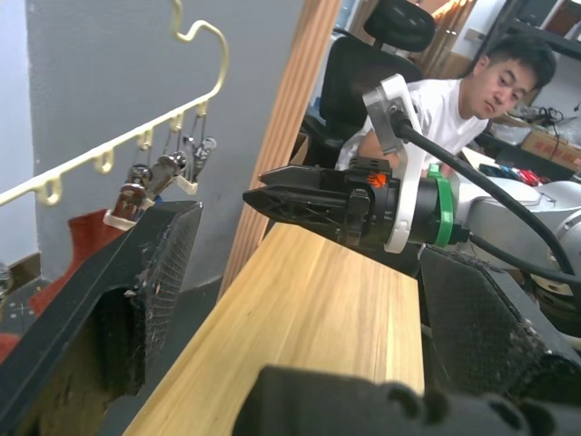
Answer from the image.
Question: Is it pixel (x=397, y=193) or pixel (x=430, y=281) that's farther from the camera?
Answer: Pixel (x=397, y=193).

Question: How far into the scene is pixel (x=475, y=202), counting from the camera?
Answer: ~0.244 meters.

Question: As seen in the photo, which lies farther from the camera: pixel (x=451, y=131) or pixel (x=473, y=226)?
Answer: Pixel (x=451, y=131).

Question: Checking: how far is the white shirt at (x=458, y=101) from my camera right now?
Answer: ~1.030 meters.

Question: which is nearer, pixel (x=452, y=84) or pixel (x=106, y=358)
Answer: Pixel (x=106, y=358).

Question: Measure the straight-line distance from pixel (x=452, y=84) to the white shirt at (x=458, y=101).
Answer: ~0.052 meters.

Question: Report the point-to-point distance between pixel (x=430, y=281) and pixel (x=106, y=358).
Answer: ~0.084 meters.

